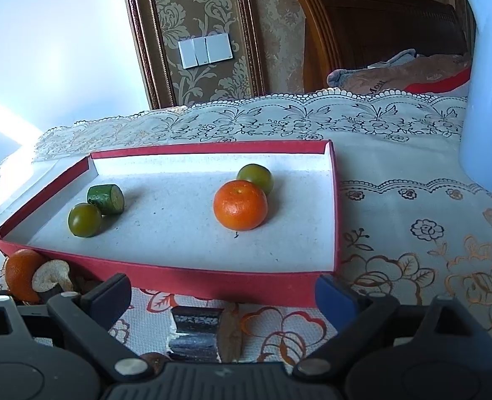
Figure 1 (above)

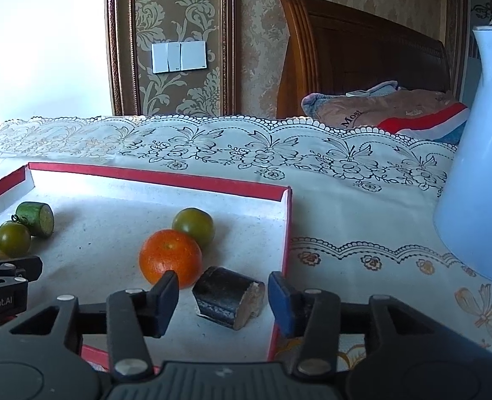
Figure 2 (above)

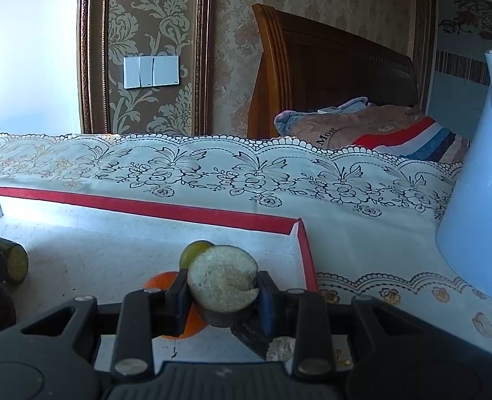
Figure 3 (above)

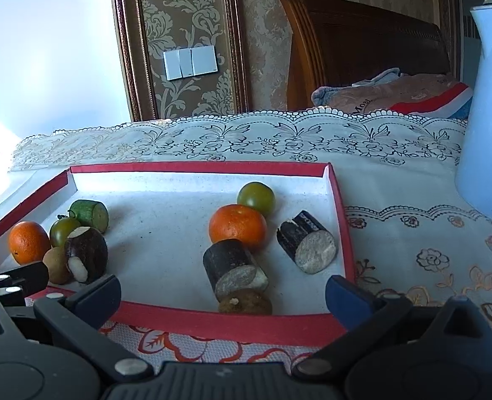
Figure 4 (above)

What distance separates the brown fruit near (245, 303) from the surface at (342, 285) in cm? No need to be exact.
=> Around 7 centimetres.
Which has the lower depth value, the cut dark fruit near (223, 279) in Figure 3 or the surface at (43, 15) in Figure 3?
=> The cut dark fruit near (223, 279) in Figure 3 sits closer.
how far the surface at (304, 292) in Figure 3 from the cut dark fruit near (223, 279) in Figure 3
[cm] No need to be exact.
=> They're about 4 centimetres apart.
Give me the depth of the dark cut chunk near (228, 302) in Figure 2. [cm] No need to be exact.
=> 17 centimetres.
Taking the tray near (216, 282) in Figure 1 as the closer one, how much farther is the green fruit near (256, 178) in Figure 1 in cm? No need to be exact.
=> I'd say 9 centimetres.
